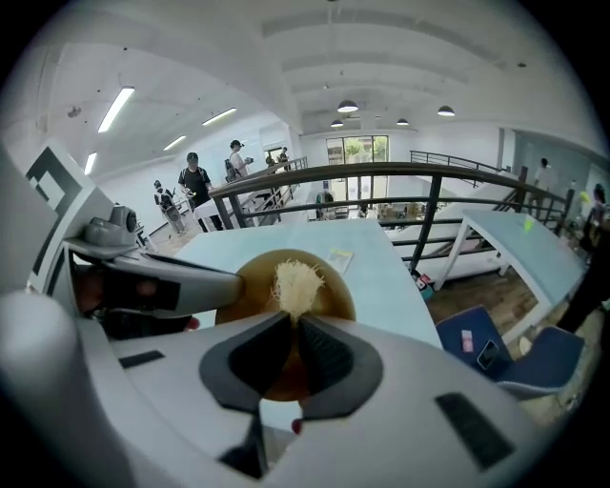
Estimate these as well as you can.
> Find a brown bowl and give the pixel.
column 250, row 287
